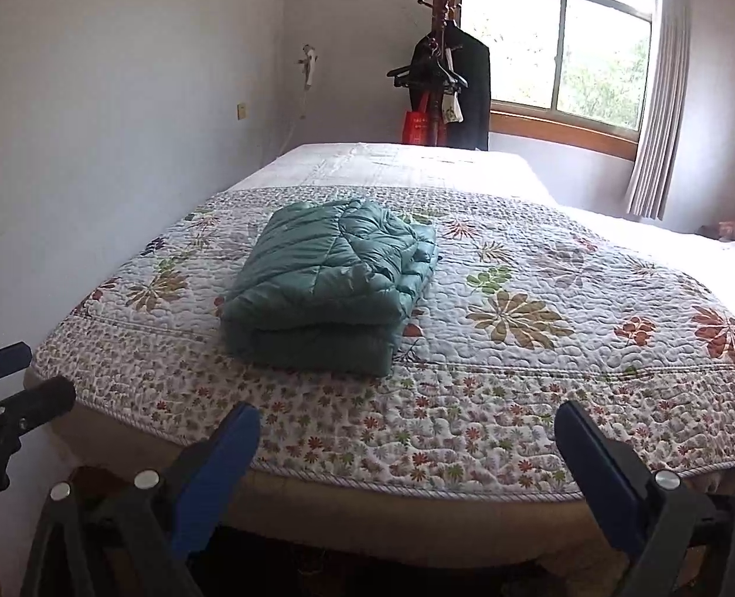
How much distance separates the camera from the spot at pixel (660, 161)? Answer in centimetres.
168.4
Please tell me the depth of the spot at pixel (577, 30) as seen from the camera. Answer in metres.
1.604
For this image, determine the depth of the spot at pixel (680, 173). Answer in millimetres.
1734
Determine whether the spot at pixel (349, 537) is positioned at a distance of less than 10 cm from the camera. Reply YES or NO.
NO
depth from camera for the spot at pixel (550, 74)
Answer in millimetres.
1856
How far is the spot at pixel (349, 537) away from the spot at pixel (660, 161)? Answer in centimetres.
265.7
